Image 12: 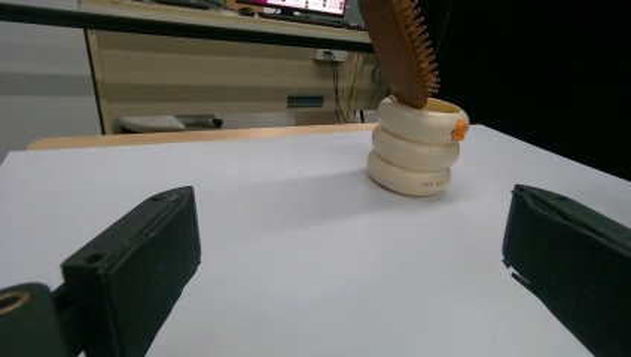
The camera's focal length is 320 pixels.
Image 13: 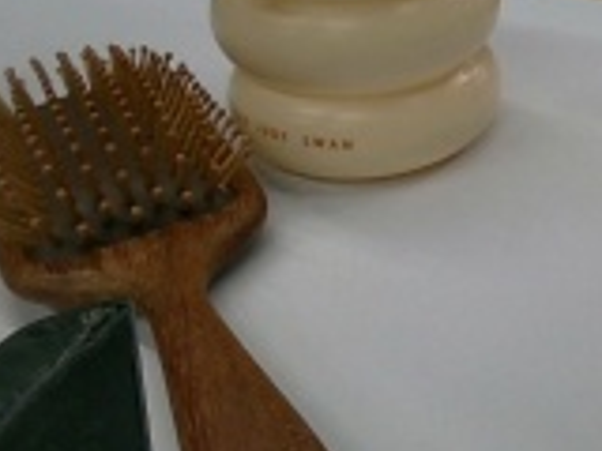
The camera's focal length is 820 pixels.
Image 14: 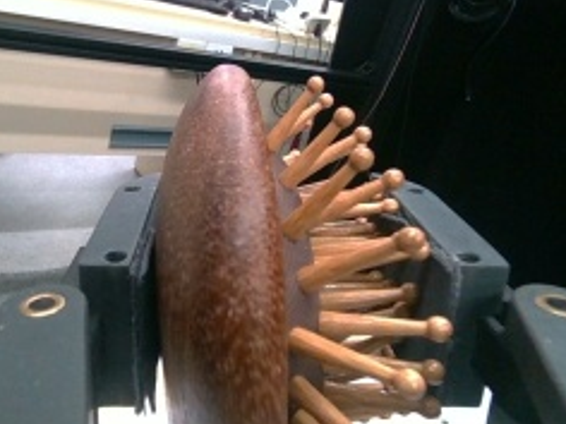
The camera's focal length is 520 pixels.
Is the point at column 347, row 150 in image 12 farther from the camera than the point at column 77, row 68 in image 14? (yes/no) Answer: No.
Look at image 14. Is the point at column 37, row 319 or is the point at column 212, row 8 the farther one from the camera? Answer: point at column 212, row 8
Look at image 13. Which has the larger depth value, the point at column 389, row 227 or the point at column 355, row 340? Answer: point at column 389, row 227
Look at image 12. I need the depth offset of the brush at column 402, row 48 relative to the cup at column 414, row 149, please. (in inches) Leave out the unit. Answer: -2.1
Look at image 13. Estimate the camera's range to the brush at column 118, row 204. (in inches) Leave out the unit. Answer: 10.0
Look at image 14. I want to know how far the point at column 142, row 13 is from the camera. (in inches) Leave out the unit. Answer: 47.9
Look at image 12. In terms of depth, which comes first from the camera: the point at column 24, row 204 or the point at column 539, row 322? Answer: point at column 539, row 322
